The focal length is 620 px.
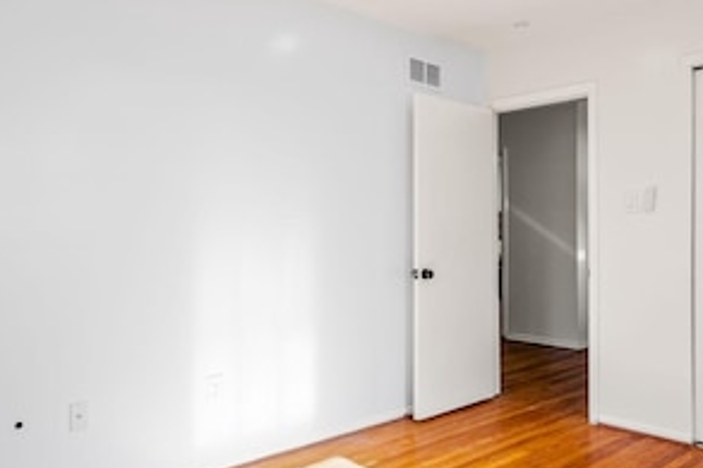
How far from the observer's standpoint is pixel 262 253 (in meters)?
3.44

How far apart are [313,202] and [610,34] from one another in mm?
2132

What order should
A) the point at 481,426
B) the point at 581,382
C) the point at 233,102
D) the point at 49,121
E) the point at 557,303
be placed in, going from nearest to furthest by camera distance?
the point at 49,121
the point at 233,102
the point at 481,426
the point at 581,382
the point at 557,303

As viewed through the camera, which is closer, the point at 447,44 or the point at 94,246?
the point at 94,246

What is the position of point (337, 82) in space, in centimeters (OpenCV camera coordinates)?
(-8, -91, 379)

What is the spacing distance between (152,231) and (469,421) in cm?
235

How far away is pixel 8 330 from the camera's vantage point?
2.63m

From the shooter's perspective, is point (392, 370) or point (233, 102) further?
point (392, 370)

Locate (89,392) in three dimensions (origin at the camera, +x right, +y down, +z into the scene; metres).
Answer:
(-1.16, 0.71, 2.83)

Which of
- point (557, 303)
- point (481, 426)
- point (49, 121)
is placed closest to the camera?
point (49, 121)

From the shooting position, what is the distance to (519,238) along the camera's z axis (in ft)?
22.8

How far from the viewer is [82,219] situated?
2.82m

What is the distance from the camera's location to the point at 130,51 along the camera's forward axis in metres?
2.98

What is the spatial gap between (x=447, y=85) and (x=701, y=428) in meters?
2.71

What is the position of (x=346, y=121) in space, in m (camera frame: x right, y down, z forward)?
(-0.02, -0.69, 3.84)

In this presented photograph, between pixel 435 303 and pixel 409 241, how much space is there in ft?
1.49

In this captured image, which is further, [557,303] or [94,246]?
[557,303]

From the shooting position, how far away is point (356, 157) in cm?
389

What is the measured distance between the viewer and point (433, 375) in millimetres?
4127

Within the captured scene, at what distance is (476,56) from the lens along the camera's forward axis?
15.1ft

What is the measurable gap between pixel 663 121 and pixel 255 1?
2.44 metres

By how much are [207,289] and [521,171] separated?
4675 millimetres

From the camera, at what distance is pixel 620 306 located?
384 centimetres
